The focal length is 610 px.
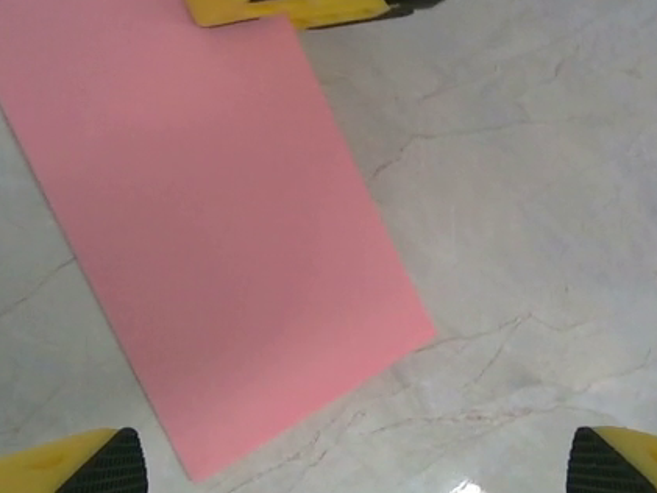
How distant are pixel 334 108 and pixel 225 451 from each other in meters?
0.130

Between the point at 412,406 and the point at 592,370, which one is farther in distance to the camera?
the point at 592,370

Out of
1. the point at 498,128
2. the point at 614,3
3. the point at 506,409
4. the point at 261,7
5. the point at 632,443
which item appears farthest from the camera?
the point at 614,3

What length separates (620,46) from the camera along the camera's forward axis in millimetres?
308

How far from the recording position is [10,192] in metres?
0.189

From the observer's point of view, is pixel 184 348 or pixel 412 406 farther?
pixel 412 406

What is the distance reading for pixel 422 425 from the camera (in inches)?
8.62

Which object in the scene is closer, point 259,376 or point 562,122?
point 259,376

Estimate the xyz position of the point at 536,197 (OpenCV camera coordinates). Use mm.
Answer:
(90, -21, 263)

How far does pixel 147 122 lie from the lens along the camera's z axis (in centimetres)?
20.9

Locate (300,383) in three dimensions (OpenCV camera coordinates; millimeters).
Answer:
(-9, 46, 207)

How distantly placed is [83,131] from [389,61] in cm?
12.3

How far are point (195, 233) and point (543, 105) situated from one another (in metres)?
0.172

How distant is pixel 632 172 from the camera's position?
28.8 cm

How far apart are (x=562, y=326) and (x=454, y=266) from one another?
0.182 feet

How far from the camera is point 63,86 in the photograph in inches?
7.93

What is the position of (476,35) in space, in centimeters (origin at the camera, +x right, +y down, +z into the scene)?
(6.8, -9.6, 27.3)

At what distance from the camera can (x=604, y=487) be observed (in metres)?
0.081

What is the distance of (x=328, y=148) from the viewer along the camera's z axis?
232 mm

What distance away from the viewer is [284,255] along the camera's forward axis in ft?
0.707

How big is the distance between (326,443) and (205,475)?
0.041m

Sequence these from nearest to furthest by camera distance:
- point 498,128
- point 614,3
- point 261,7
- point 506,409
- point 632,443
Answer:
point 632,443 → point 261,7 → point 506,409 → point 498,128 → point 614,3

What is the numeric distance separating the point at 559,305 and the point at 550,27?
13.8 cm
